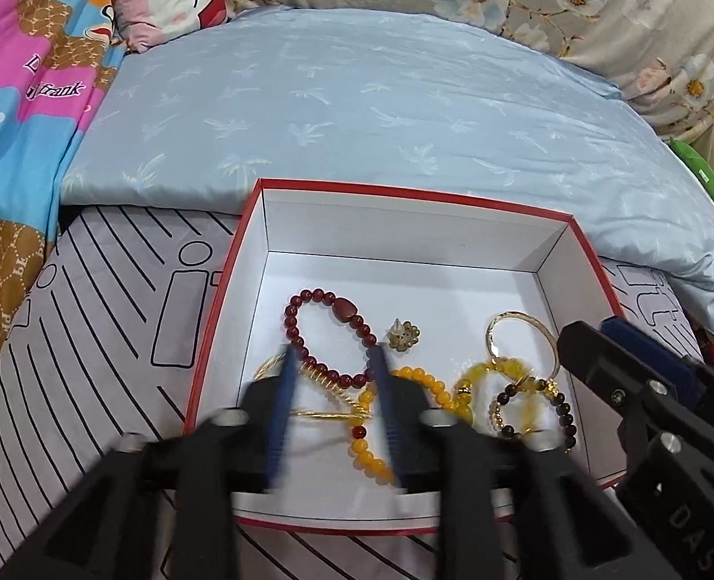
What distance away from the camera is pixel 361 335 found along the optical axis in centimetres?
21.0

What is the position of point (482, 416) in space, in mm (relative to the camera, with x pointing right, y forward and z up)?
(75, 186, -76)

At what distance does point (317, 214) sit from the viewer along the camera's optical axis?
0.711ft

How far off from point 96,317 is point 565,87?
95.4 cm

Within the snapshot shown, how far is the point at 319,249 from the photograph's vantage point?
0.24 meters

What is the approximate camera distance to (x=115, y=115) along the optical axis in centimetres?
28.9

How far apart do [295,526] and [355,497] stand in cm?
7.0

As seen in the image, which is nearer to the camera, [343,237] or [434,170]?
[343,237]

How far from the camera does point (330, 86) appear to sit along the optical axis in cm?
36.4

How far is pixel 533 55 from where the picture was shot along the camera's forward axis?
0.68 metres

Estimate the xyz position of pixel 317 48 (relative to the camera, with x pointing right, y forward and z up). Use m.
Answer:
(-0.061, 0.476, 0.407)

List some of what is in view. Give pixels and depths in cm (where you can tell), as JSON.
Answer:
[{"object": "red bracelet", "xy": [328, 336]}, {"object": "white box", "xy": [557, 258], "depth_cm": 23.6}, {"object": "orange bead bracelet", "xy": [378, 437]}, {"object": "small flower earring", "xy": [403, 335], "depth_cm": 21.1}, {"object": "yellow bead bracelet", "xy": [487, 381]}, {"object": "gold bangle", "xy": [523, 342]}]

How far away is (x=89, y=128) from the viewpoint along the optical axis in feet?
0.88

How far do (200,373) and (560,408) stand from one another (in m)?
0.21

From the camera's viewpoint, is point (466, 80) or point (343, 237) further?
point (466, 80)

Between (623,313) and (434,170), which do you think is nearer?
(623,313)

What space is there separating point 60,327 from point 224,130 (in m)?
0.23

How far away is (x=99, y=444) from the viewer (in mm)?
141
